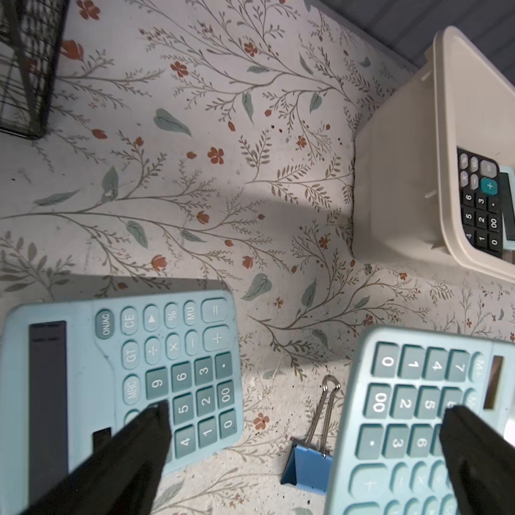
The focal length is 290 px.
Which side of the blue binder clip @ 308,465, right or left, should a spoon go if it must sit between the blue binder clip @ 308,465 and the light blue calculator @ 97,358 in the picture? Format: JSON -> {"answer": "left"}
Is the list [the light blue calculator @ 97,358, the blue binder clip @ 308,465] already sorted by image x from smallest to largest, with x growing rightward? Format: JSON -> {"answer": "yes"}
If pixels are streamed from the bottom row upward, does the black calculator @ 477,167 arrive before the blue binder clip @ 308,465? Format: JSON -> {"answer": "no"}
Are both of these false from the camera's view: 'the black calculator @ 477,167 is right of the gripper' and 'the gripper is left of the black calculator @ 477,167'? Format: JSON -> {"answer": "no"}
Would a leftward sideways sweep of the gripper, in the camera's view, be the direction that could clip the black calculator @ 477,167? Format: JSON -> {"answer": "no"}
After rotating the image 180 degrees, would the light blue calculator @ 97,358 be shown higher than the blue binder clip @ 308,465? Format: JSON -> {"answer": "no"}
